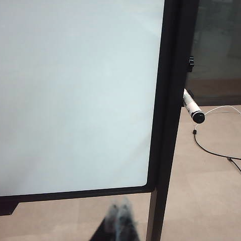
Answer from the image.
(1) What is the projected distance from the fingertips to the pen at pixel [193, 107] along the approach direction?
[1] 20.1 centimetres [2] 68.1 centimetres [3] 37.0 centimetres
Solution: [1]
(2) Should the TCP slide left or right to align with the pen at pixel [193, 107]?
[1] left [2] right
Solution: [2]
